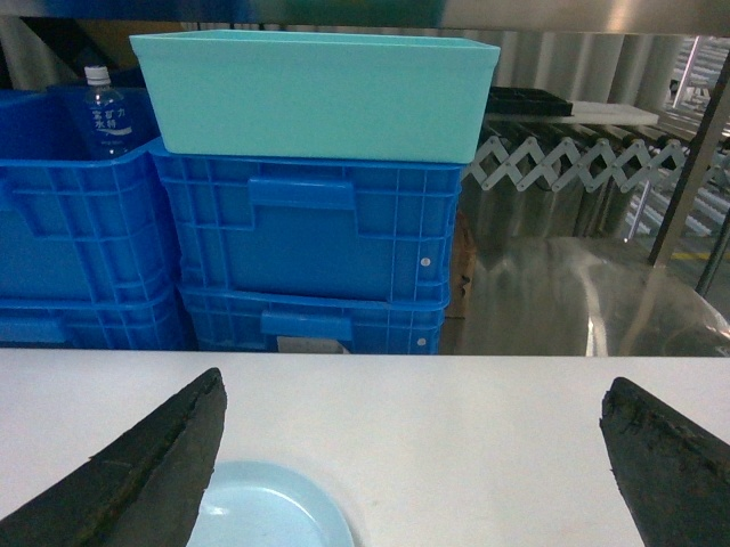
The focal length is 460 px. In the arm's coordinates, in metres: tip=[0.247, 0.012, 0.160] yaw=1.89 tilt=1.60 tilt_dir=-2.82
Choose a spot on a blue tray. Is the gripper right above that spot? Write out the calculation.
Blue tray: pixel (268, 514)
Where the gripper would land: below the picture
Gap right in the picture ≈ -0.088 m
Gap up in the picture ≈ 0.140 m
Picture right, in the arm's axes = (cos(yaw), sin(yaw)) = (cos(1.89), sin(1.89)) = (-0.314, 0.949)
Picture up, in the arm's axes = (-sin(yaw), cos(yaw)) = (-0.949, -0.314)
Move = gap right × picture right + gap up × picture up = -0.088 × (-0.314, 0.949) + 0.140 × (-0.949, -0.314) = (-0.105, -0.127) m
New position = tip + move = (0.247, 0.012) + (-0.105, -0.127) = (0.142, -0.115) m
Distance to move = √((-0.105)² + (-0.127)²) = 0.165 m
Lined up (within 0.02 m)? 0.165 ≥ 0.02, so no
